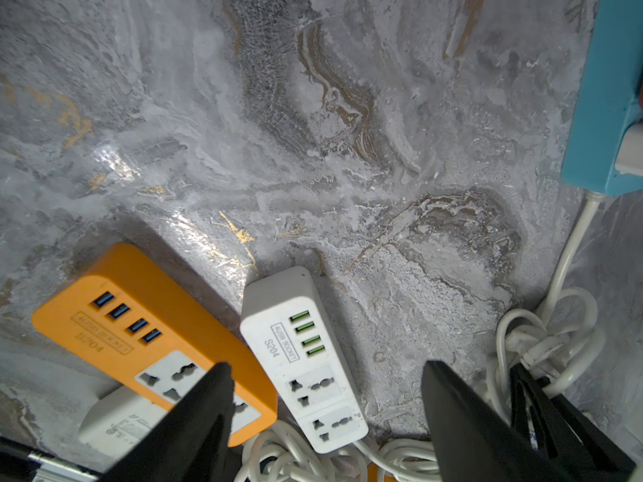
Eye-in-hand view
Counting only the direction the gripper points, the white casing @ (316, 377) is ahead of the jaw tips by 6.5 centimeters.
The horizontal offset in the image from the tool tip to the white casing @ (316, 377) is 1.0 centimeters to the left.
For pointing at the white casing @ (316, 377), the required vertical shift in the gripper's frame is down.
